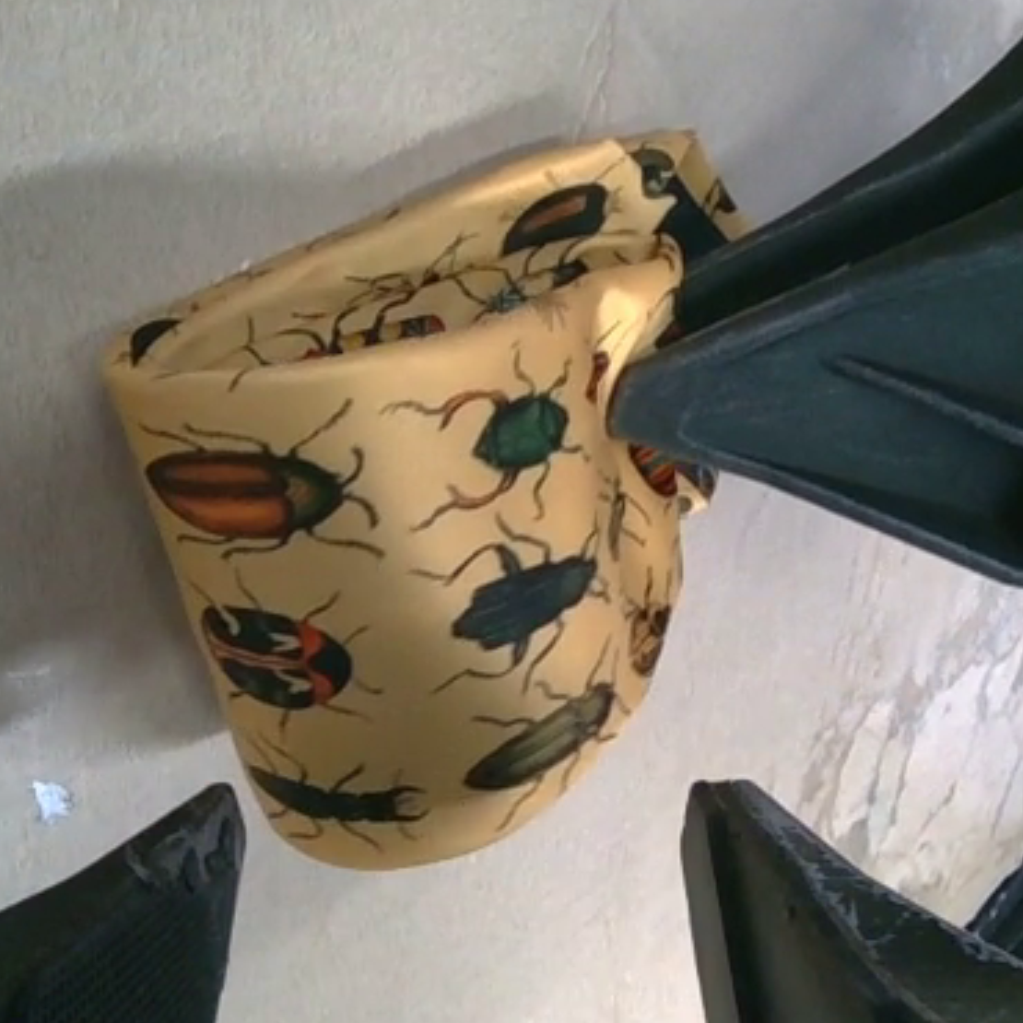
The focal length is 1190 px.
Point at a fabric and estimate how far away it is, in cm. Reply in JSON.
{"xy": [413, 515], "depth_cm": 14.0}
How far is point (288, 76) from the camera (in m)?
0.172
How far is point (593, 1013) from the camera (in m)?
0.282
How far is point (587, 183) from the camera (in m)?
0.199
